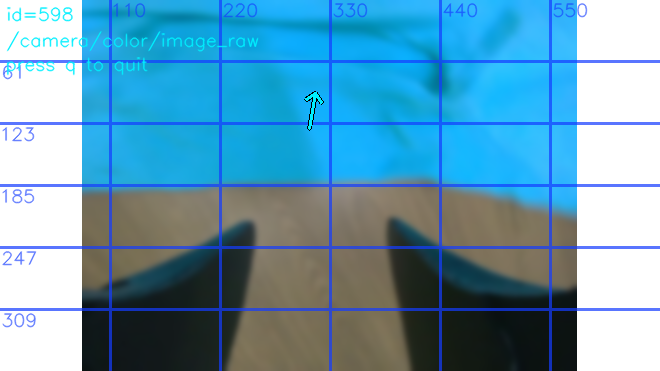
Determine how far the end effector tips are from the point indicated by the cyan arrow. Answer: 0.128 metres
